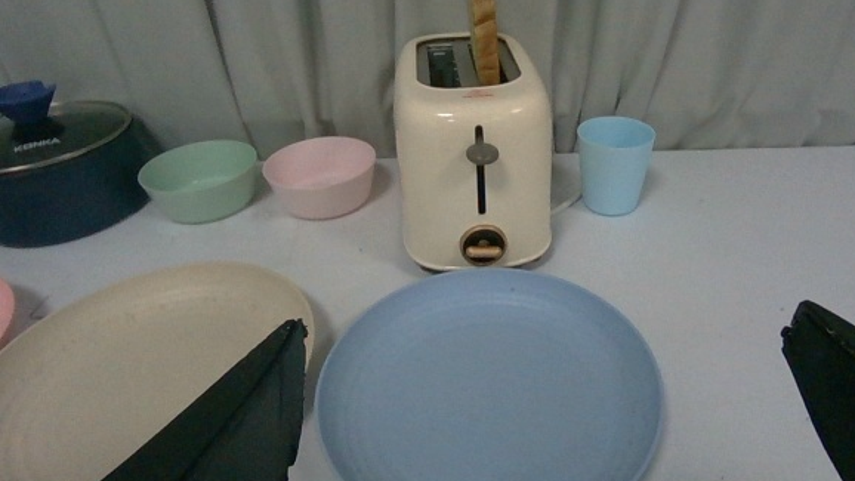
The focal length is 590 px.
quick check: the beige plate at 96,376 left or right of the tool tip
left
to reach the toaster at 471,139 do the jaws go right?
no
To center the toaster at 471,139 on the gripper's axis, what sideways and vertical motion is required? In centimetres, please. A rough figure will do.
1 left; 12 down
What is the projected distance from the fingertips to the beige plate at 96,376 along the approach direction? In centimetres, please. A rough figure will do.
22
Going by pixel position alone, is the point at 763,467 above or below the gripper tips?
below
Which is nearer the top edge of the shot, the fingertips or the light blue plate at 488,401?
the fingertips
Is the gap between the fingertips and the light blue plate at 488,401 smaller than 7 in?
no
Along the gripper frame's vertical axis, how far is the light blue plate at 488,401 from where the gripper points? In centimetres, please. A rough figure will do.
26 down
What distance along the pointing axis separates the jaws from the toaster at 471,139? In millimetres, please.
338
